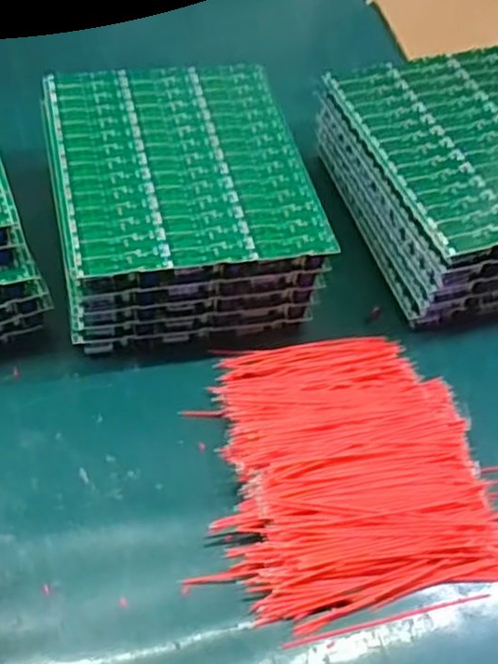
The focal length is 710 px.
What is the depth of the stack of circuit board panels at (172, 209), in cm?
38.4
